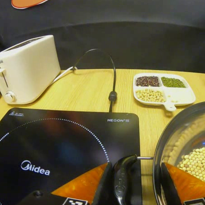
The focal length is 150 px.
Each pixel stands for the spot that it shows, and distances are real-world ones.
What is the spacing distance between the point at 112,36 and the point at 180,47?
0.920 ft

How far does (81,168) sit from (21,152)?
0.346 ft

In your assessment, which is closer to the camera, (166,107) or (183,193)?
(183,193)

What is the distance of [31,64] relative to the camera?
0.332 metres

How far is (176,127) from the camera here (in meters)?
0.174

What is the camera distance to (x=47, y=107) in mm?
354

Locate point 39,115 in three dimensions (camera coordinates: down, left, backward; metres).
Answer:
(0.028, 0.131, -0.275)

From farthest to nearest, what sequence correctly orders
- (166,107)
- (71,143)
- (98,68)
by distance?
(98,68)
(166,107)
(71,143)

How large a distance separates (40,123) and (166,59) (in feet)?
1.737

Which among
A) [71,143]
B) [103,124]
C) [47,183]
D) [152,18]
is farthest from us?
[152,18]

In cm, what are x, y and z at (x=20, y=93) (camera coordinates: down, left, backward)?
(-2.5, 22.0, -33.7)

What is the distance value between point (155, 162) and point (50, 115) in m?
0.216

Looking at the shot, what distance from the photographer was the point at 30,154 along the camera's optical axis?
7.39 inches

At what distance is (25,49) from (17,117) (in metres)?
0.178

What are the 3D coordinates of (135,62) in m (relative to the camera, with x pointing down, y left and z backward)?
(-0.190, -0.131, -0.563)

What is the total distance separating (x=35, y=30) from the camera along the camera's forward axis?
52.7 cm

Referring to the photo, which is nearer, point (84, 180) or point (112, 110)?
point (84, 180)

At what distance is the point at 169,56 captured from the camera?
51.9 centimetres

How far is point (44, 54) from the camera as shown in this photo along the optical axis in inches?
15.01

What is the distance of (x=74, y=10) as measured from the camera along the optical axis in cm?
46.6

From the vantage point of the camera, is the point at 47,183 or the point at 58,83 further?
the point at 58,83

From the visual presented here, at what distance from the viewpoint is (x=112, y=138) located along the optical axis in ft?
0.692

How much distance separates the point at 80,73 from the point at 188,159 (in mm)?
460
